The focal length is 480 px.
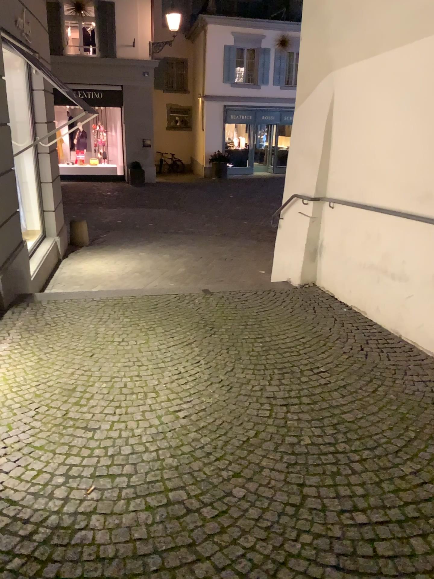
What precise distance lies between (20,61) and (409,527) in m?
4.87

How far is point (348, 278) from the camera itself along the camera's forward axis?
4105mm

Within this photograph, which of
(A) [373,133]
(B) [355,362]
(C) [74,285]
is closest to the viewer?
(B) [355,362]

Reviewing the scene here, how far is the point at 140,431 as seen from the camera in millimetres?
2238

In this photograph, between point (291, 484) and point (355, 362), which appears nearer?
point (291, 484)

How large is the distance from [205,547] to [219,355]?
1614mm

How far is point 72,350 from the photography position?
3.15m

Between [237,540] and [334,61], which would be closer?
[237,540]

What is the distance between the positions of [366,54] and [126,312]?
276 centimetres

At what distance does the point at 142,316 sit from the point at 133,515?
223 centimetres

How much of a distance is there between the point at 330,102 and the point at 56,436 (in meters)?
3.62

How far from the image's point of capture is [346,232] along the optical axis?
13.5ft

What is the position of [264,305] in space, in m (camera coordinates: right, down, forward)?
(0.42, 0.19, 4.18)

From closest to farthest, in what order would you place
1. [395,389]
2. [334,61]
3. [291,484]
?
[291,484] < [395,389] < [334,61]

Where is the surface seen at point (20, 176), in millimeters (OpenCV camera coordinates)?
(-1902, -1037, 4645)

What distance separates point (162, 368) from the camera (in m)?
2.93

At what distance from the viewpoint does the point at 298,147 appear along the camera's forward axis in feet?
16.0

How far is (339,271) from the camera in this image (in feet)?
14.0

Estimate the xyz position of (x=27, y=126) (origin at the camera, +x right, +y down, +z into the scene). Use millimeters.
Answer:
(-1880, -1556, 4754)

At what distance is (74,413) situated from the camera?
2363mm

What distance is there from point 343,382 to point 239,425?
778mm

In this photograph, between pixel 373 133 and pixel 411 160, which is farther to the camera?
pixel 373 133

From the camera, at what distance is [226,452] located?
2.10m
